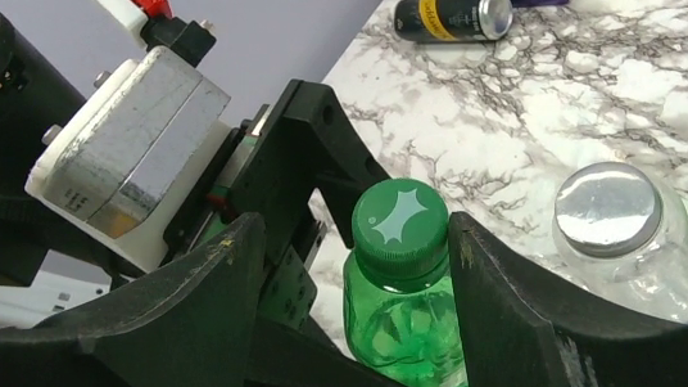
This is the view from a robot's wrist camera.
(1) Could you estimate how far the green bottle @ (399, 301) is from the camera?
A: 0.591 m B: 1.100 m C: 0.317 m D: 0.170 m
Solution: D
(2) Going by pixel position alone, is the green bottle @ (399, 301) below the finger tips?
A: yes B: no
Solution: A
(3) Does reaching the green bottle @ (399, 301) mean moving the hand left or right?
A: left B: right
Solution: B
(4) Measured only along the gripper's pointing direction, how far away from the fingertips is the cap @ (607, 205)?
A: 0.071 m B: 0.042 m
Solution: A
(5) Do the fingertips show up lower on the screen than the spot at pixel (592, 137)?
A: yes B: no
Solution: A
